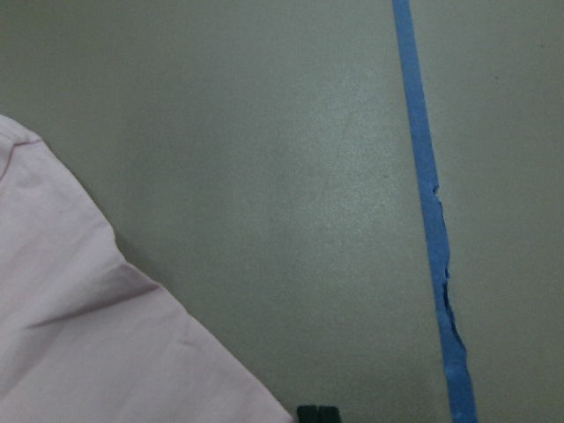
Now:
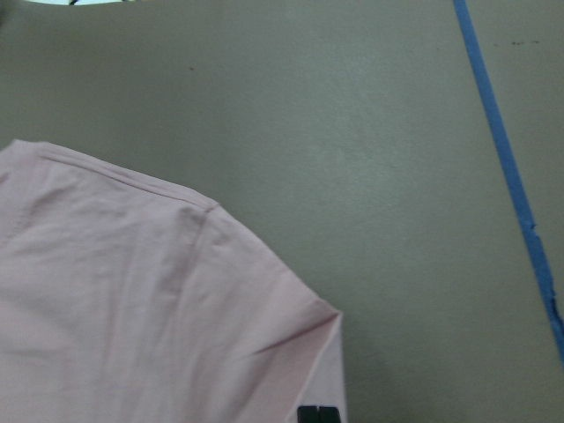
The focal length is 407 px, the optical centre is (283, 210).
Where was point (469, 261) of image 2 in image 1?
[343, 227]
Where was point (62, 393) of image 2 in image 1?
out of view
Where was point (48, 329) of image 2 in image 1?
out of view
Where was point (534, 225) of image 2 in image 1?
[437, 187]
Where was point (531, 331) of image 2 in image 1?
[410, 324]
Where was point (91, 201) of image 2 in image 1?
out of view
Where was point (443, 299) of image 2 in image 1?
[300, 273]
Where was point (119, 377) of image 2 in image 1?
out of view
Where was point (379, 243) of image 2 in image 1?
[231, 198]
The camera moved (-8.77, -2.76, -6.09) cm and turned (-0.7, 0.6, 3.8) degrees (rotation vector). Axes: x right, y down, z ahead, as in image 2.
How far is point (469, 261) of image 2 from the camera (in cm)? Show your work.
In image 1: (343, 227)
Lens distortion: small
Corrected for the turn = (343, 227) rotated by (0.7, -0.6, -3.8) degrees = (339, 218)
Shift in x = 339 - 469 = -130 px
Pixels from centre = 339 - 283 = 56 px
Depth = (focal length * move right - pixels from centre * move ahead) / shift = (407 * (-8.77) - 56 * (-6.09)) / (-130) = (-3569.39 - (-341.04)) / (-130) = -3228.35 / (-130) = 24.8 cm
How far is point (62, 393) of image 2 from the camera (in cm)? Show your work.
In image 1: out of view, so can't triangulate
Depth by eye: about 22.8 cm
